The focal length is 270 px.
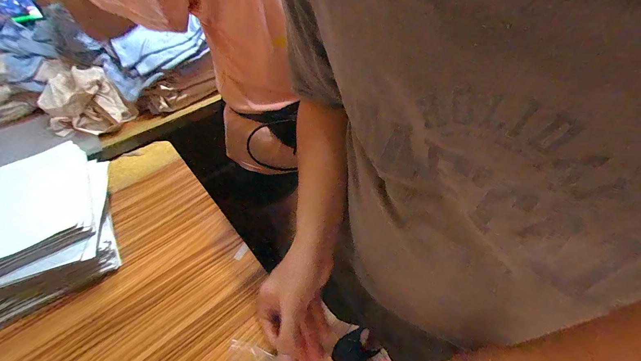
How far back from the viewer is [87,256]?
362 mm

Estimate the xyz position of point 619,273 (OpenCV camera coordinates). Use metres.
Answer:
(0.173, 0.054, 0.158)

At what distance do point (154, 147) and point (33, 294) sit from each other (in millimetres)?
330

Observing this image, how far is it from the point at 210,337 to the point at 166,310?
8.2 centimetres

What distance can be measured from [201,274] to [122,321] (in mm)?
116

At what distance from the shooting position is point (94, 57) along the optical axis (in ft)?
2.19

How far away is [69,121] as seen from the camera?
62.6 cm

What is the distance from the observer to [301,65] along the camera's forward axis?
344 mm

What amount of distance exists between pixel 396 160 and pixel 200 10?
1.374 feet

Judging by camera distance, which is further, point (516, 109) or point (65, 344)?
point (65, 344)

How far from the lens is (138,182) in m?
0.55

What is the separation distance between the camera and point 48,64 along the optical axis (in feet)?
2.08

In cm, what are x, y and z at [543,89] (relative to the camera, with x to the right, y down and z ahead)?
(11.4, -4.7, 13.9)

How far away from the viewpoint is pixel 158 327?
381 millimetres

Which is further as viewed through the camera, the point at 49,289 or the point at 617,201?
the point at 49,289

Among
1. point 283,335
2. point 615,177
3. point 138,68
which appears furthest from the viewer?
point 138,68

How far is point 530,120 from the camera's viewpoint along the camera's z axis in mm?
150

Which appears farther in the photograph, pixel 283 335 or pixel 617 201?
pixel 283 335

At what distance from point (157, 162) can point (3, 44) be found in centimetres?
47.4

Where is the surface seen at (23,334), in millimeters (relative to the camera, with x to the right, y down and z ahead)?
(-410, 213, 378)

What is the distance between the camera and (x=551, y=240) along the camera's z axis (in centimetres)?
17.0

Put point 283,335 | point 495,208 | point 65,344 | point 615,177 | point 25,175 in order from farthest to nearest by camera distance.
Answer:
point 25,175 > point 65,344 > point 283,335 > point 495,208 > point 615,177

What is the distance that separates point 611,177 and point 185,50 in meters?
0.79
